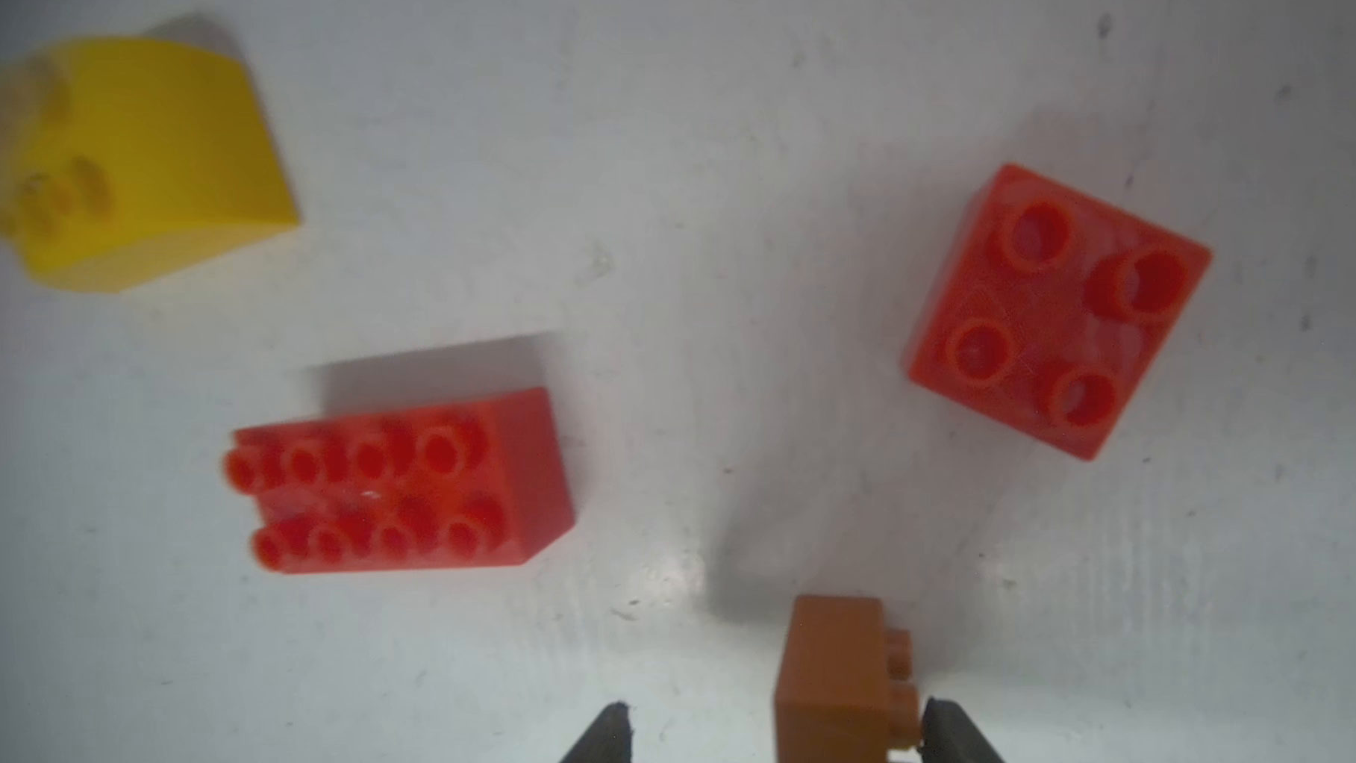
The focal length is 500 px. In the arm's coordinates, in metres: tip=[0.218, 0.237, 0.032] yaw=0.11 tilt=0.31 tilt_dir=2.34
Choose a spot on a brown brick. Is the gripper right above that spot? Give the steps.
Brown brick: pixel (833, 732)
Going straight down, the gripper lands at: (766, 721)
Error right in the picture ~ 0.012 m
Error up in the picture ~ 0.009 m (measured in the arm's xy plane; from this camera angle, the point appears below the landing spot)
Picture right, in the arm's axes = (cos(yaw), sin(yaw)) = (cos(0.11), sin(0.11)) = (0.994, 0.110)
Picture up, in the arm's axes = (-sin(yaw), cos(yaw)) = (-0.110, 0.994)
Move = error right * picture right + error up * picture up = 0.012 * (0.994, 0.110) + 0.009 * (-0.110, 0.994) = (0.011, 0.010) m
New position = tip + move = (0.218, 0.237) + (0.011, 0.010) = (0.229, 0.247) m
Distance to move = sqrt(0.011**2 + 0.010**2) = 0.015 m
Lined up (within 0.02 m)? 0.015 < 0.02, so yes
